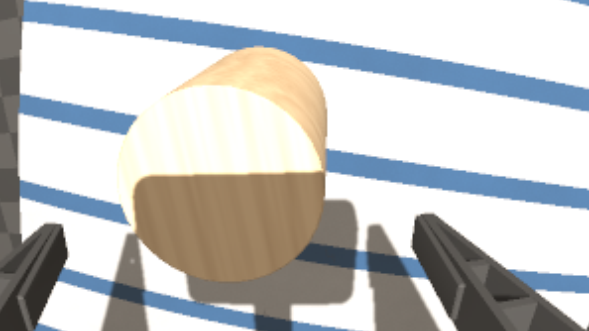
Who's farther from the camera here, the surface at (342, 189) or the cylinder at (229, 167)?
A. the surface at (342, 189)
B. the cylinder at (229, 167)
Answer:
A
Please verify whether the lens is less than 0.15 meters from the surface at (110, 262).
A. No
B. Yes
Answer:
A
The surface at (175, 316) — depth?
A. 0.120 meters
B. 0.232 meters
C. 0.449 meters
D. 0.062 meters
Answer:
B
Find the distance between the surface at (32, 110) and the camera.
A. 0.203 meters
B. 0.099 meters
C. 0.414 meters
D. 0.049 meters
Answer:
A
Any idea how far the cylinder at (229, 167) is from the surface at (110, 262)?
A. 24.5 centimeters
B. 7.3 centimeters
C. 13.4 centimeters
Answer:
C
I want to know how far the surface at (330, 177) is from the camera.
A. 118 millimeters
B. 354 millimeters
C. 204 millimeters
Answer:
C
